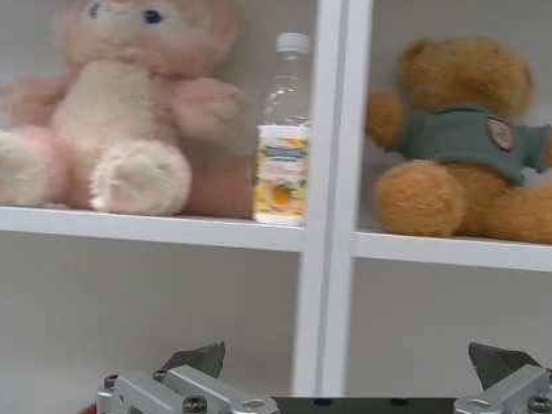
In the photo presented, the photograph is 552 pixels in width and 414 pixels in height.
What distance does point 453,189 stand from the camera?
39.0cm

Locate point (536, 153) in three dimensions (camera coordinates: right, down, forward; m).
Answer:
(0.260, -0.053, 0.495)

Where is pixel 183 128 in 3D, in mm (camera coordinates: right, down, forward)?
(-91, -77, 531)

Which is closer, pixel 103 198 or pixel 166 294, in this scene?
pixel 103 198

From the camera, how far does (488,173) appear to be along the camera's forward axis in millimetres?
468

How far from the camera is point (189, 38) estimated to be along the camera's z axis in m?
0.55

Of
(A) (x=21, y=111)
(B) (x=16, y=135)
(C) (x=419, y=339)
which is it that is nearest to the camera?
(B) (x=16, y=135)

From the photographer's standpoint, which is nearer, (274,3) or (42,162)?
(42,162)

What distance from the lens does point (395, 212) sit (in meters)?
0.39

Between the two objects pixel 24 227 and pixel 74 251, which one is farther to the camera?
pixel 74 251

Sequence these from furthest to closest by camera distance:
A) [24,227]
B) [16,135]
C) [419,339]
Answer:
[419,339], [16,135], [24,227]

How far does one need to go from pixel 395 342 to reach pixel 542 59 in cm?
37.6

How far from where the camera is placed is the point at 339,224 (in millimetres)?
381

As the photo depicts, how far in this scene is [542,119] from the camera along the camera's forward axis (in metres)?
0.58

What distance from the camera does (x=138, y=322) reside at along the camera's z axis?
65.1 centimetres

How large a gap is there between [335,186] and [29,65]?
480 mm

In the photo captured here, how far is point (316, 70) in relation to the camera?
1.268 feet

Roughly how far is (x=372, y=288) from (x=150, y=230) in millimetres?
308

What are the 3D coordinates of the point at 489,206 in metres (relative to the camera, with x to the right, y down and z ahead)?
(0.198, -0.001, 0.462)

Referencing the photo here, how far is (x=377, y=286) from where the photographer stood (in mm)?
610

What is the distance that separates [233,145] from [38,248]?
0.29 meters

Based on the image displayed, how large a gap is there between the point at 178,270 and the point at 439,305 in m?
0.32

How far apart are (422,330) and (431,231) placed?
25.7 cm
